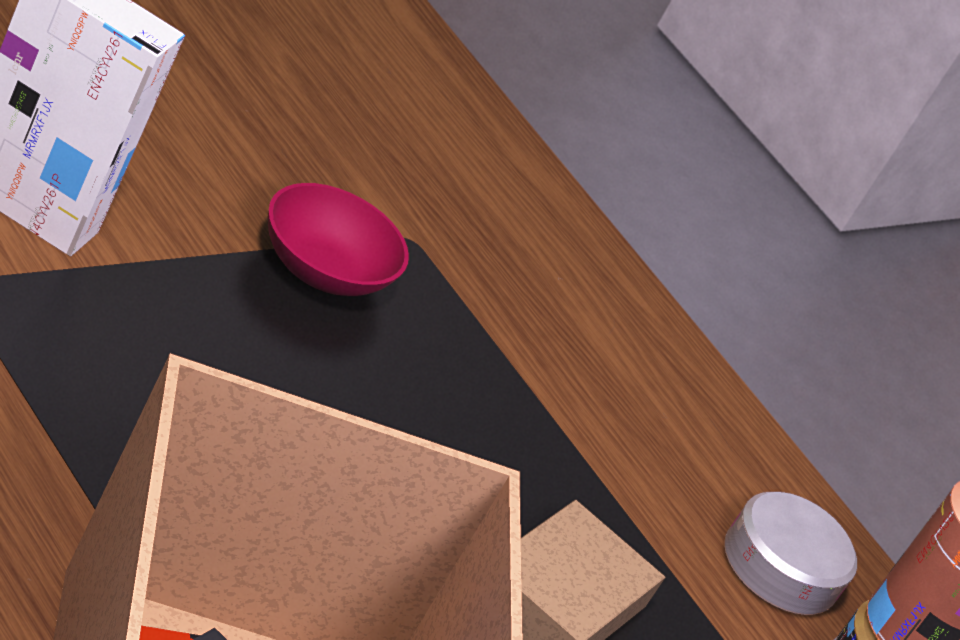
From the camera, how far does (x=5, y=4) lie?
5.944 feet

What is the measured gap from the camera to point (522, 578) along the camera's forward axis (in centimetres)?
153.5

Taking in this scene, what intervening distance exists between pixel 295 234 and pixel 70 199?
0.616 feet

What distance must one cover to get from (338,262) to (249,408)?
41.0 centimetres

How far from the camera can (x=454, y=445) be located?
65.05 inches

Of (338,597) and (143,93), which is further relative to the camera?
(143,93)

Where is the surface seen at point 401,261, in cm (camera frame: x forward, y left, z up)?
(172.9, 5.3, 4.0)

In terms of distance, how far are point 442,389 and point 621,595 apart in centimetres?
21.0

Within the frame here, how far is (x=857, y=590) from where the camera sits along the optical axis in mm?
1722

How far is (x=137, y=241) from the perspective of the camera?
167.3 cm

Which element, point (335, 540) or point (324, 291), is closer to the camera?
point (335, 540)

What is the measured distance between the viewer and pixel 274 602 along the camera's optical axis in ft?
4.686

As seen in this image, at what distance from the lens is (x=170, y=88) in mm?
1821

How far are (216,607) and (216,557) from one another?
1.52 inches

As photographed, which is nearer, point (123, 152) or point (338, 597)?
point (338, 597)

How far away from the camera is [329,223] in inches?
69.21

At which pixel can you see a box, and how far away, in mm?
(580,578), 1558 mm

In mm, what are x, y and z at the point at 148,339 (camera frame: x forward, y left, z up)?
(1601, 208, -12)
